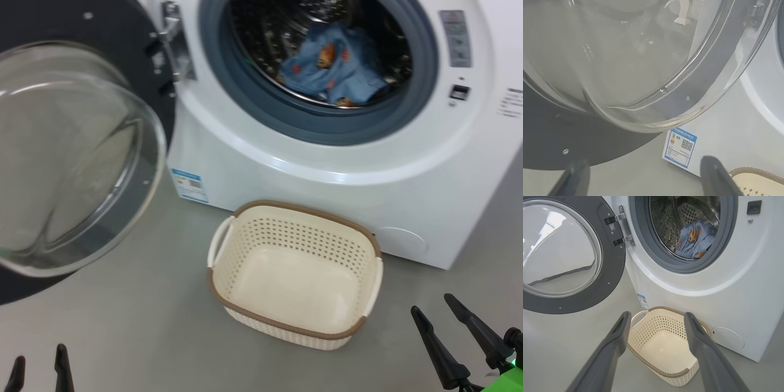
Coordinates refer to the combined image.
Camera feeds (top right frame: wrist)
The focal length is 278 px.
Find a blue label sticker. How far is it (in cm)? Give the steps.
Position in the image: (680, 147)
Edge pixels: (665, 143), (692, 151)
Span in pixels = √((692 - 665)² + (151 - 143)²) = 28 px
Physical span ≈ 6.8 cm
Distance = focal length × physical span / span in pixels = 278 × 6.8 / 28 = 67.5 cm
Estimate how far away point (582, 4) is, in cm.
22.5
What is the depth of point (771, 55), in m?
0.476
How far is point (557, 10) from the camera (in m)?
0.213
